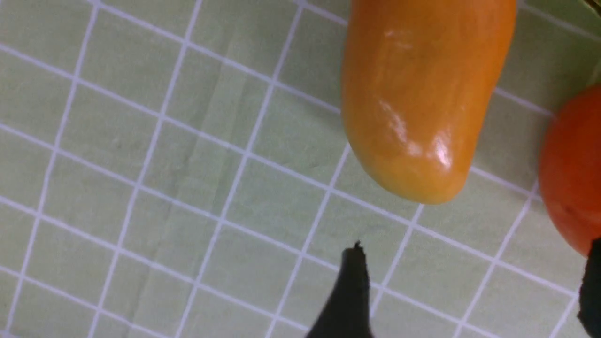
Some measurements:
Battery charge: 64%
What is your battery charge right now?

My battery charge is 64%.

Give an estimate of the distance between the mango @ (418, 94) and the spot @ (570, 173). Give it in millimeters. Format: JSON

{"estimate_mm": 76}

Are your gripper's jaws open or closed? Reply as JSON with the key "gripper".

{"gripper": "open"}

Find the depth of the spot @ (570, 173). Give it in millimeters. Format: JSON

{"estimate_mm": 179}

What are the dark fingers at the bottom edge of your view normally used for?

Gripping and holding objects.

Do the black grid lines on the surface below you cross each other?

Yes, but the lines are pale, not black.

